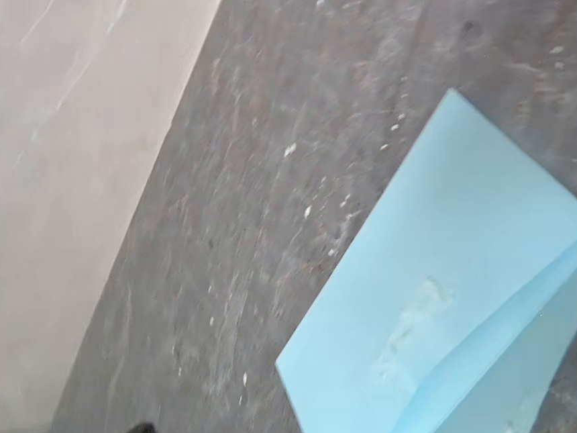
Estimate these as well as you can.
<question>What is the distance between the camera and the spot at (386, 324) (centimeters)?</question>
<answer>26 centimeters.</answer>
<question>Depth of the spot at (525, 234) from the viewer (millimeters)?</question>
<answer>192 millimeters.</answer>
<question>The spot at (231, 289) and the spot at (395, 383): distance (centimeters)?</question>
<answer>19 centimeters.</answer>
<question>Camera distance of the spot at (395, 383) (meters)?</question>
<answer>0.25 meters.</answer>
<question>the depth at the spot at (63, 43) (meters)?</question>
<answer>0.49 meters.</answer>
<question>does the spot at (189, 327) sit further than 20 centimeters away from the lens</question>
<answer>Yes.</answer>
